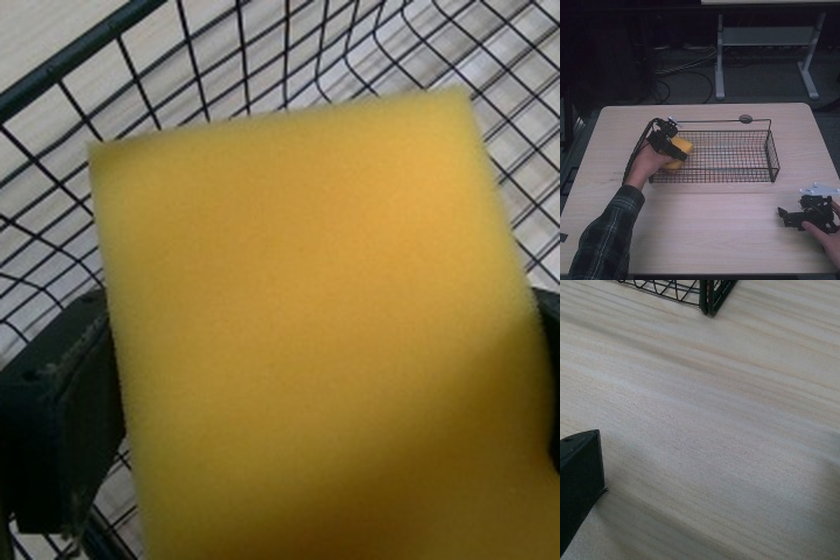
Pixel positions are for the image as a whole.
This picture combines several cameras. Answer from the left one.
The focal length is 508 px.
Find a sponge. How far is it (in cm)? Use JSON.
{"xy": [318, 339], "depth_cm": 7.8}
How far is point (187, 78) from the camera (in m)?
0.165
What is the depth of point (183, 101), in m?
0.163
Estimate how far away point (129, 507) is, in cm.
14.2
